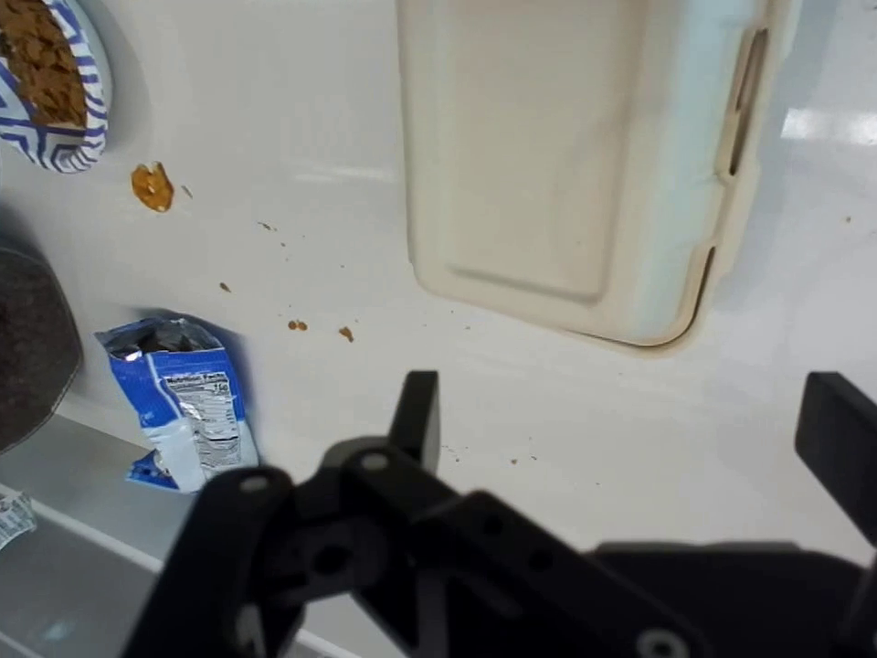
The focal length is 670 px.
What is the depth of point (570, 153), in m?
0.26
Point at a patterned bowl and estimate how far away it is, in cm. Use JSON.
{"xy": [65, 149], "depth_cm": 47.8}
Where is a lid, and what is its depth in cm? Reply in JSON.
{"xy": [584, 101], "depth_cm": 24.4}
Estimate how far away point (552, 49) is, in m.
0.24
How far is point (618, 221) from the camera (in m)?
0.26
